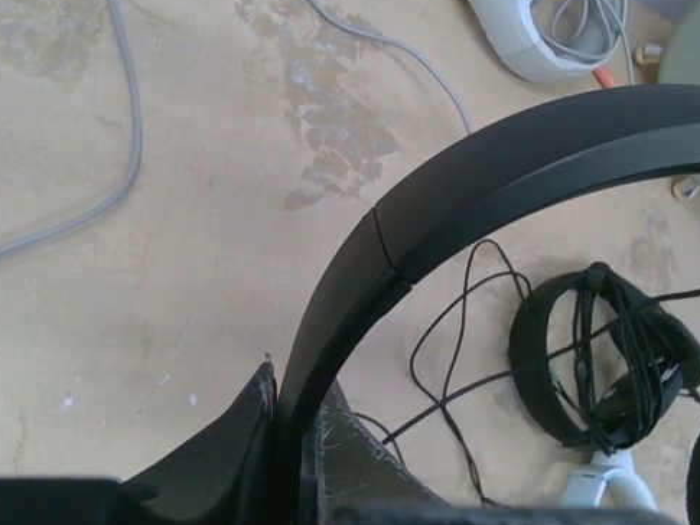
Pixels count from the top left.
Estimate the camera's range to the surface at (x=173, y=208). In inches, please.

Close to 15.0 in.

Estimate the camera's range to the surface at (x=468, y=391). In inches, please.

Close to 19.4 in.

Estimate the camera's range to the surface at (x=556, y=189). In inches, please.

Close to 3.3 in.

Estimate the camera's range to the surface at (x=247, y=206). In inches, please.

Close to 16.1 in.

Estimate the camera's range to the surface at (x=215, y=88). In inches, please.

Close to 16.1 in.

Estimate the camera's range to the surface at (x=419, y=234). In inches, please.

Close to 3.4 in.

